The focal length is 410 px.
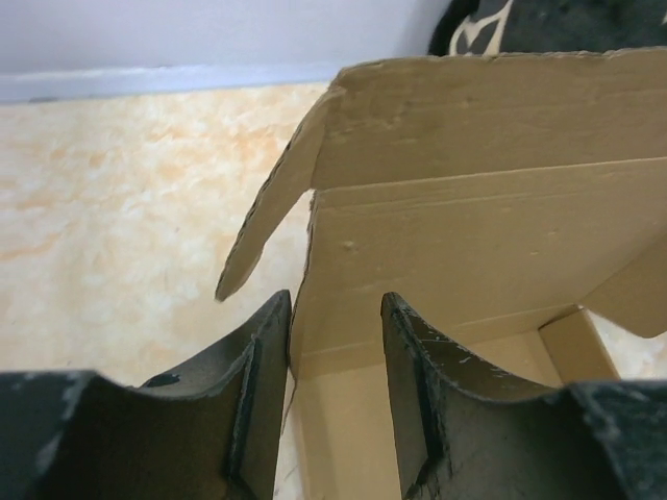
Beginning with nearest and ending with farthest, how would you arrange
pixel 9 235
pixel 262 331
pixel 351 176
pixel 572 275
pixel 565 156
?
pixel 262 331 < pixel 351 176 < pixel 565 156 < pixel 572 275 < pixel 9 235

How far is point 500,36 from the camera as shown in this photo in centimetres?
44.0

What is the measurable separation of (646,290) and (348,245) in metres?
0.254

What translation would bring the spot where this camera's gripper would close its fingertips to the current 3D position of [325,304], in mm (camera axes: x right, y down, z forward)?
(-9, 12, 85)

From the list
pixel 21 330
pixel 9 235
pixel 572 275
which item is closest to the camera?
pixel 572 275

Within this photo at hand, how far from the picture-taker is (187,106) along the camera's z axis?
0.469 m

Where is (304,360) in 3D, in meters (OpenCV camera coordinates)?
(-0.026, 0.084, 0.312)

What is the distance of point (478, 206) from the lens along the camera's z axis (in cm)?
19.1

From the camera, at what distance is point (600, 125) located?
159 mm

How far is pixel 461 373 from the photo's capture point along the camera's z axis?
0.078 meters

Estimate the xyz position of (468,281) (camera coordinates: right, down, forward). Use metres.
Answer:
(0.084, 0.020, 0.262)

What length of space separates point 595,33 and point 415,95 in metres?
0.372

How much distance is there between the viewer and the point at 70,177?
400mm

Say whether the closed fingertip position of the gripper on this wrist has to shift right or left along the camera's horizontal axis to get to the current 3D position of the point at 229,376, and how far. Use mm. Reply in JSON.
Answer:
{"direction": "left", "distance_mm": 21}

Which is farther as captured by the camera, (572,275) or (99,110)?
(99,110)

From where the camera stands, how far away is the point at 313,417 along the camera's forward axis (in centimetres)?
33.3

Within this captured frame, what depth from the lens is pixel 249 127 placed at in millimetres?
469

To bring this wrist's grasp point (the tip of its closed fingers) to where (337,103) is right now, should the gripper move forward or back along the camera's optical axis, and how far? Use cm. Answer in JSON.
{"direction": "back", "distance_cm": 2.9}

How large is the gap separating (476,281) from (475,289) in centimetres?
1.2

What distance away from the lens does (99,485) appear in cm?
3.8

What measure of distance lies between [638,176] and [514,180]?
0.247 ft

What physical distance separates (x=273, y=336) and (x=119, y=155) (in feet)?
1.296

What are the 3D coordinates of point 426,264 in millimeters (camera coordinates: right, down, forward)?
(49, 7, 225)

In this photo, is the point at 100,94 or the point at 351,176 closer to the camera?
the point at 351,176

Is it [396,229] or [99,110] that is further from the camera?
[99,110]

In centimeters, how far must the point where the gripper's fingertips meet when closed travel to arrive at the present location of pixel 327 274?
5.8
